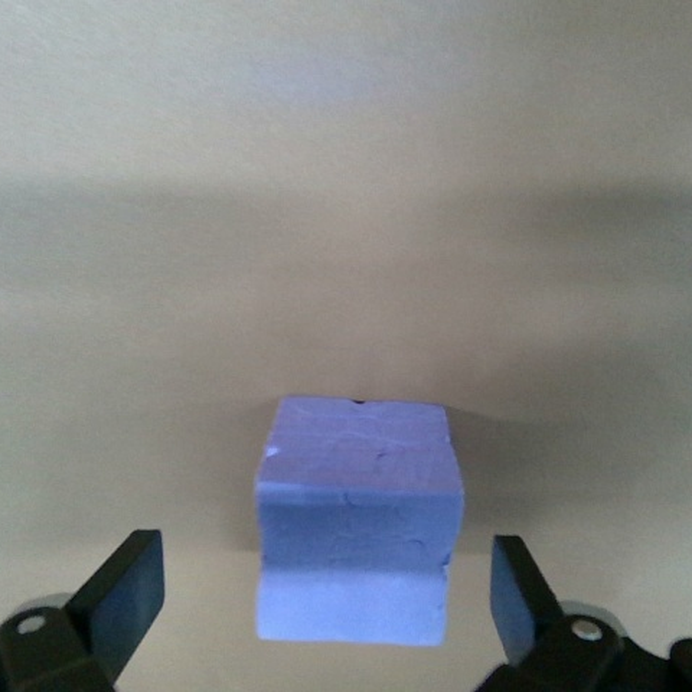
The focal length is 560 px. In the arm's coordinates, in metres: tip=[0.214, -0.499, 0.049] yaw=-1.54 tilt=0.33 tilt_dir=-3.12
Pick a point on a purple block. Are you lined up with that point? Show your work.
Purple block: pixel (359, 492)
Where the gripper would land: (328, 563)
Gap right in the picture: about 0.010 m
Gap up in the picture: about 0.026 m
Picture right, in the arm's axes = (cos(yaw), sin(yaw)) = (cos(-1.54), sin(-1.54)) = (0.031, -1.000)
Picture up, in the arm's axes = (-sin(yaw), cos(yaw)) = (1.000, 0.031)
Move = gap right * picture right + gap up * picture up = 0.010 * (0.031, -1.000) + 0.026 * (1.000, 0.031) = (0.026, -0.009) m
Target = tip + move = (0.214, -0.499) + (0.026, -0.009) = (0.240, -0.508) m
Length of the move = sqrt(0.026^2 + (-0.009)^2) = 0.028 m
Lined up (within 0.02 m)? 0.028 >= 0.02, so no
